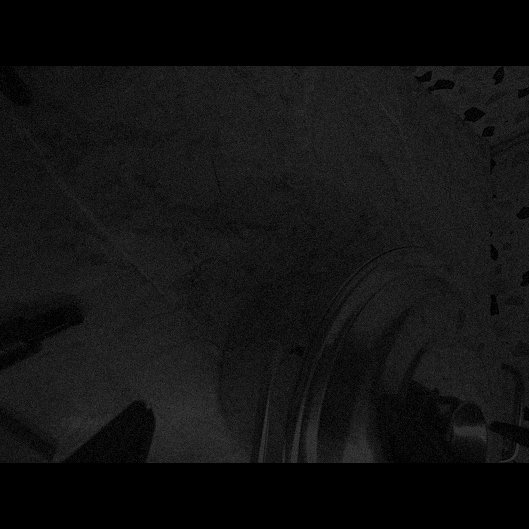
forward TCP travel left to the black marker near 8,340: 3.0 inches
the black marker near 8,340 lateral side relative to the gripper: left
